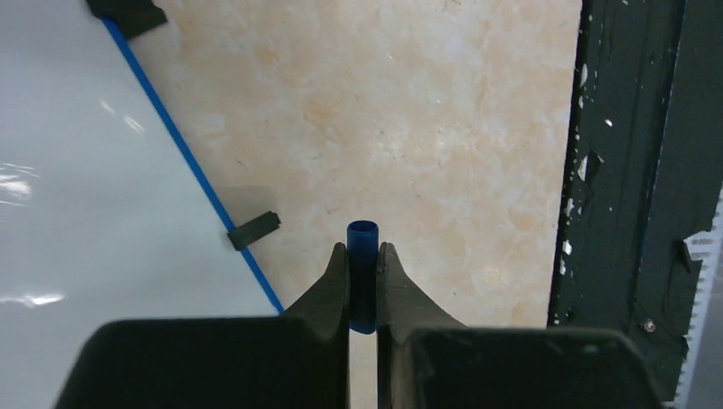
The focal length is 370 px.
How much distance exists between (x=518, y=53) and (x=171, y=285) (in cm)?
26.7

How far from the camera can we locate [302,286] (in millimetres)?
274

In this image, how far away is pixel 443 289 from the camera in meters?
0.28

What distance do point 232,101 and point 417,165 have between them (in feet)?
0.43

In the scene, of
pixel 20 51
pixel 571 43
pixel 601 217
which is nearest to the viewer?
pixel 20 51

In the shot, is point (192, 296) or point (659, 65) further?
point (659, 65)

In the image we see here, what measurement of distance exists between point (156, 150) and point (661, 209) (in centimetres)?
34.9

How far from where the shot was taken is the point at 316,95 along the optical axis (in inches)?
9.57

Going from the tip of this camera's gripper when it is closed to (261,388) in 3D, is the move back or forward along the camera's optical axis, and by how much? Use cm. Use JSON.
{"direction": "back", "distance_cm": 11.6}

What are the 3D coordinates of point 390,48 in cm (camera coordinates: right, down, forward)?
(1.5, -10.2, 24.0)

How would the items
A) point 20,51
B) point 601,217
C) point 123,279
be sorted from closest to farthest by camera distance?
point 20,51 < point 123,279 < point 601,217

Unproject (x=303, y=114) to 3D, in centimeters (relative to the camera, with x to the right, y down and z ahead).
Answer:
(-4.2, -6.0, 24.5)

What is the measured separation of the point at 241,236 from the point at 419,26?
0.573 feet

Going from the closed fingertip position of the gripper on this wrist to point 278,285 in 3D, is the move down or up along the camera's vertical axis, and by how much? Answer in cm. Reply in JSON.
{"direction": "down", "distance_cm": 4.1}

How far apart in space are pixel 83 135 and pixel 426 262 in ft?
0.74

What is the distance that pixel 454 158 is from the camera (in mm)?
260

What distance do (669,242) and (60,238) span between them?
41.7 cm

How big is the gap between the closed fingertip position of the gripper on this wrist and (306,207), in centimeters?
12.0

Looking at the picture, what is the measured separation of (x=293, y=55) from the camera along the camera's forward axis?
236mm

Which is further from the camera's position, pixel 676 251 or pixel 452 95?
pixel 676 251

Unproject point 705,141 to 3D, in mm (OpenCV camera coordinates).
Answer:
(245, -45, 264)

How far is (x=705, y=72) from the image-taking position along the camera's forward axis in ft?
0.83

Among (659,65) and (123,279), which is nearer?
(123,279)

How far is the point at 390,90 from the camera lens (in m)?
0.25

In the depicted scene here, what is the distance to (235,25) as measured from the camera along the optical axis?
0.753 ft

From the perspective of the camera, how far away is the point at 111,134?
0.20 metres

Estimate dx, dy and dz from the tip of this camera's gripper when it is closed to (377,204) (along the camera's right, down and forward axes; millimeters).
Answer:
(7, -20, 114)
